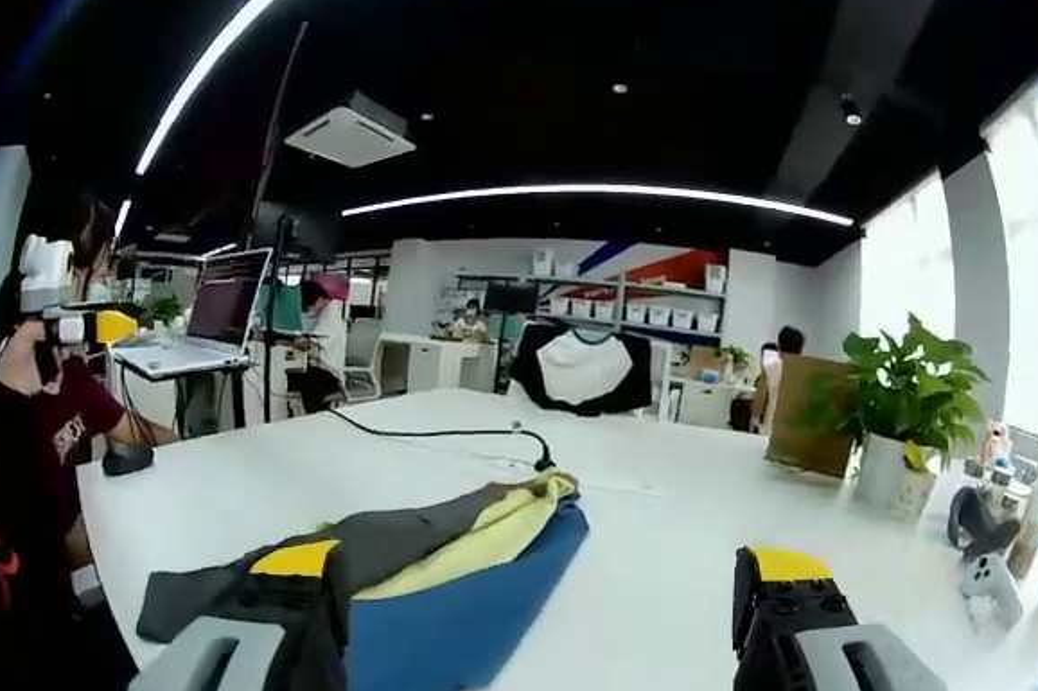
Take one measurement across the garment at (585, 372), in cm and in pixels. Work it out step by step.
Actual size ≈ 46.2 cm
Edges: (513, 363), (650, 381)
Size in the image = sqrt((650 - 513)^2 + (381 - 363)^2) = 138 px
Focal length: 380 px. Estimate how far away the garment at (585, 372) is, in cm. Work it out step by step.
Depth = focal length * actual size / size in the image = 380 * 46.2 / 138 = 127.2 cm
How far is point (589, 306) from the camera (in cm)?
534.8
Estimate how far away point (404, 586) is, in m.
0.27
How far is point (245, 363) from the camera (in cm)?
62.8
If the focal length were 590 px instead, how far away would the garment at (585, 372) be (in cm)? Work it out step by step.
Depth = focal length * actual size / size in the image = 590 * 46.2 / 138 = 197.5 cm
